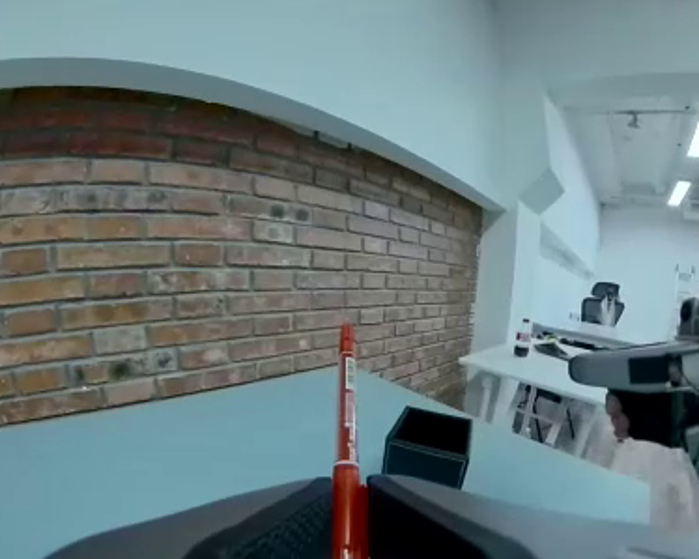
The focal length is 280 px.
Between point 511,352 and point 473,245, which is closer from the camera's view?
point 511,352

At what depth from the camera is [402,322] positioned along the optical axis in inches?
40.02

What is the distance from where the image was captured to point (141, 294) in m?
0.49

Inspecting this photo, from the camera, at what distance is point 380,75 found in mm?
717

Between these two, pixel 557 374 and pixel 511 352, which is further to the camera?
pixel 511 352

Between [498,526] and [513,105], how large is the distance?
168.2cm

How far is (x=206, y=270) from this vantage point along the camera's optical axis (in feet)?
1.91

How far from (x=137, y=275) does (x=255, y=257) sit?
0.26 m

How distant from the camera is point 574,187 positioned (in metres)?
2.34

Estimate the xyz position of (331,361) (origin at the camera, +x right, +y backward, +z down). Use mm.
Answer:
(-52, -813, 245)

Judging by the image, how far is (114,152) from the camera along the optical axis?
45.0 centimetres

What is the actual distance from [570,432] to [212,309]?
2.45 meters

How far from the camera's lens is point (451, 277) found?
1212mm

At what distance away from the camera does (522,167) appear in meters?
1.21

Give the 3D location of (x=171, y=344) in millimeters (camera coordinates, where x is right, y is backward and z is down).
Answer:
(-385, -530, 129)

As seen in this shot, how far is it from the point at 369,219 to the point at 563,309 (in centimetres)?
307.2

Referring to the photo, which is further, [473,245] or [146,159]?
[473,245]
